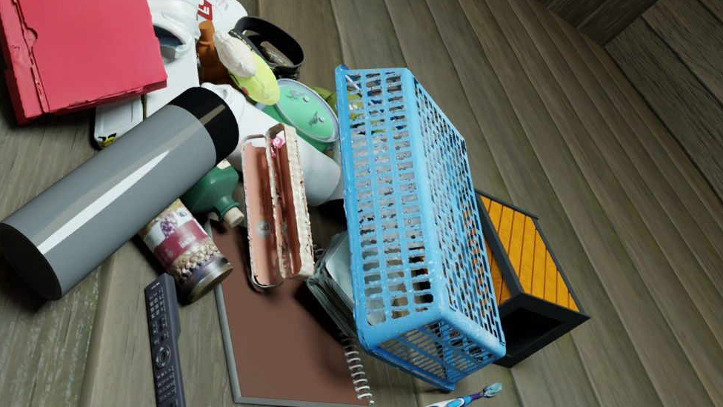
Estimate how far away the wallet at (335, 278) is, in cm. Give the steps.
Opposite edges: (344, 231), (353, 338)
True size parallel to the image plane ≈ 12.5 cm
Size in the image = sqrt((353 - 344)^2 + (338 - 231)^2) = 107 px
Focal length ≈ 680 px
Depth = focal length * true size / size in the image = 680 * 12.5 / 107 = 79.4 cm
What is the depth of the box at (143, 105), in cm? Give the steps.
Opposite edges: (93, 119), (196, 52)
True size parallel to the image plane ≈ 14.9 cm
Size in the image = sqrt((196 - 93)^2 + (119 - 52)^2) = 123 px
Depth = focal length * true size / size in the image = 680 * 14.9 / 123 = 82.4 cm
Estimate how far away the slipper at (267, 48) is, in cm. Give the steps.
Opposite edges: (239, 19), (299, 77)
True size parallel to the image plane ≈ 12.5 cm
Size in the image = sqrt((299 - 239)^2 + (77 - 19)^2) = 83 px
Depth = focal length * true size / size in the image = 680 * 12.5 / 83 = 102.4 cm
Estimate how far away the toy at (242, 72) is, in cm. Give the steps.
Opposite edges: (216, 30), (276, 103)
True size parallel to the image plane ≈ 11.8 cm
Size in the image = sqrt((276 - 216)^2 + (103 - 30)^2) = 94 px
Depth = focal length * true size / size in the image = 680 * 11.8 / 94 = 85.4 cm
